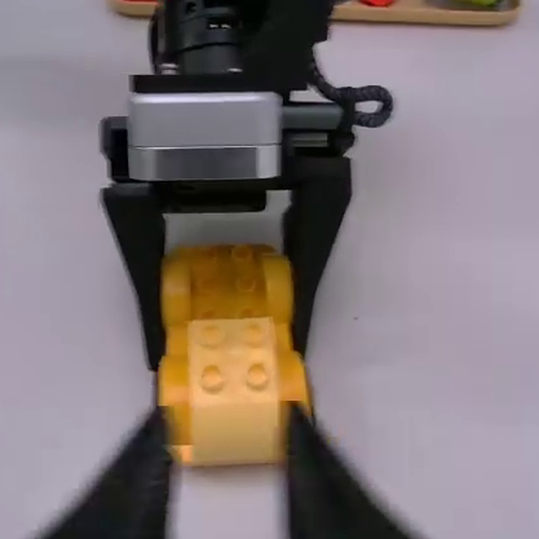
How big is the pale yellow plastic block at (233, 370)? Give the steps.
Actual span ≈ 5.2 cm
Endpoints: (232, 319), (236, 462)
Apparent span = √((236 − 232)² + (462 − 319)²) = 143 px
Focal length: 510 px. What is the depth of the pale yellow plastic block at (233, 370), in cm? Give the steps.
Distance from the camera = focal length × actual span / apparent span = 510 × 5.2 / 143 = 18.5 cm
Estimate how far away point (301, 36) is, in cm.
18.5
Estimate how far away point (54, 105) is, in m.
0.36
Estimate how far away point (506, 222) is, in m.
0.29
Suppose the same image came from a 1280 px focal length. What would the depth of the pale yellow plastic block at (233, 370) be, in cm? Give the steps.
Distance from the camera = focal length × actual span / apparent span = 1280 × 5.2 / 143 = 46.5 cm
